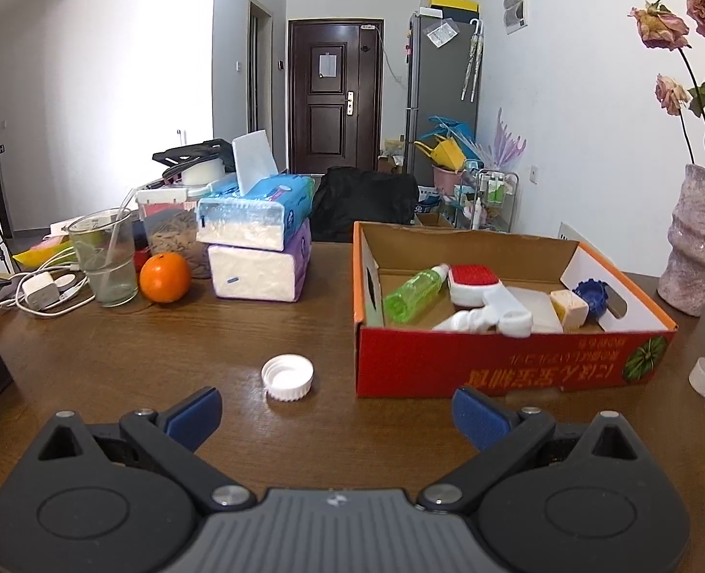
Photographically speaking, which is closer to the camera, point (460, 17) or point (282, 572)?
point (282, 572)

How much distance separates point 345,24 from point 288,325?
15.213 feet

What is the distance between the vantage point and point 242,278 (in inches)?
15.46

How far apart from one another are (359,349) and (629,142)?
1.211 meters

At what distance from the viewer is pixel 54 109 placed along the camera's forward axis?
2.157 meters

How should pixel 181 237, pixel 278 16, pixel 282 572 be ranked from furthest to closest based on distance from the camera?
pixel 278 16 → pixel 181 237 → pixel 282 572

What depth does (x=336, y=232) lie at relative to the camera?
64.23 inches

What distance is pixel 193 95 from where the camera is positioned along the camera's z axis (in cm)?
218.9

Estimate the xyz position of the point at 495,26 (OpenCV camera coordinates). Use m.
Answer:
(1.039, -1.862, 1.956)

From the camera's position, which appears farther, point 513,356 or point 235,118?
point 235,118

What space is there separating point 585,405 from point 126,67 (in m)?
3.211

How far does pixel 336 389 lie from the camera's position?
0.951 feet

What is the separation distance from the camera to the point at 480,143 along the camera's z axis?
252.9 cm

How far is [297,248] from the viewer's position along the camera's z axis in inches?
16.10

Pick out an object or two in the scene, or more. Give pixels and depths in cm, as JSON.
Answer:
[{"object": "red cardboard box", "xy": [485, 359], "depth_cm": 25.7}, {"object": "white bottle cap", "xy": [287, 378], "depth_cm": 28.0}]

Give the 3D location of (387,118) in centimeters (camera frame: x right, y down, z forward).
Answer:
(45.6, -210.8, 420.7)

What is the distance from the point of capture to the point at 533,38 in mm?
1430

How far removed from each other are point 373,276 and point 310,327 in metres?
0.099
